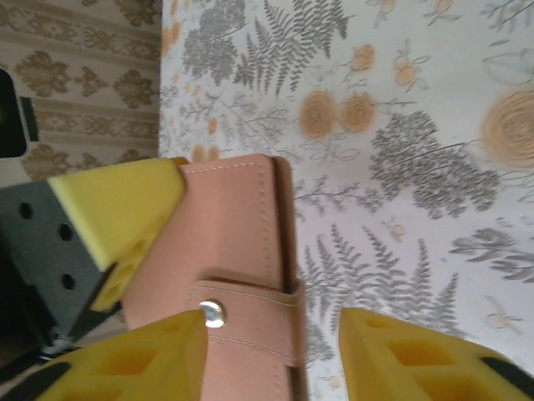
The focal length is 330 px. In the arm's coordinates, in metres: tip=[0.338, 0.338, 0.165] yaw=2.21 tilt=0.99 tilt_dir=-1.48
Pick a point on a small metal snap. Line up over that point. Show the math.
Small metal snap: pixel (215, 319)
Going straight down, the gripper lands at: (285, 321)
Error right in the image ≈ -0.026 m
Error up in the image ≈ -0.005 m
Image right, in the arm's axes = (cos(yaw), sin(yaw)) = (cos(2.21), sin(2.21)) = (-0.597, 0.803)
Image up, in the arm's axes = (-sin(yaw), cos(yaw)) = (-0.803, -0.597)
Move = error right × image right + error up × image up = -0.026 × (-0.597, 0.803) + (-0.005) × (-0.803, -0.597) = (0.020, -0.018) m
New position = tip + move = (0.338, 0.338) + (0.020, -0.018) = (0.358, 0.320) m
Distance to move = √(0.020² + (-0.018)²) = 0.027 m
Lined up before moving (within 0.02 m)? 0.027 ≥ 0.02, so no
